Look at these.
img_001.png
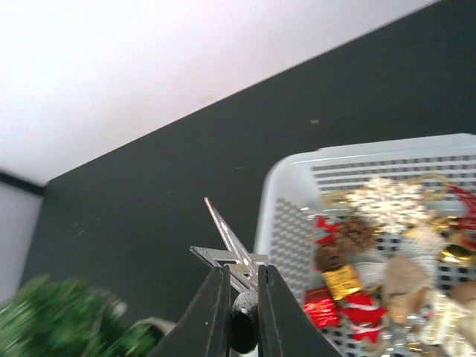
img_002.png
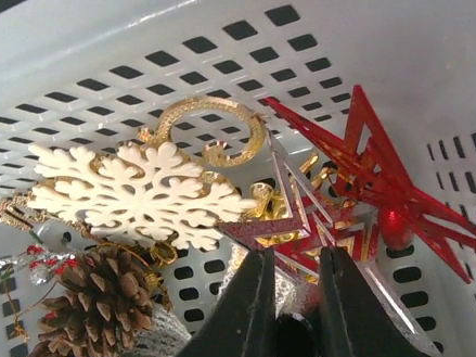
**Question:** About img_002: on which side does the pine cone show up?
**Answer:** Left

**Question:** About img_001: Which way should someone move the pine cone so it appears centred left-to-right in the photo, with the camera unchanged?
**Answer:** Left

